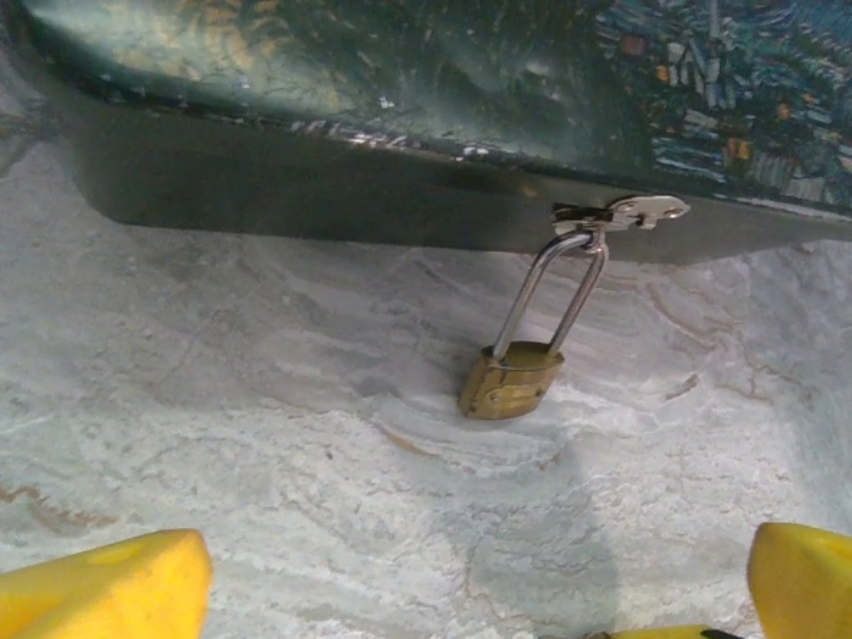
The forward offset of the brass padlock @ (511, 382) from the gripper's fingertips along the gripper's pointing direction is 4 in.
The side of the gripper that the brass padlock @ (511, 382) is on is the right.
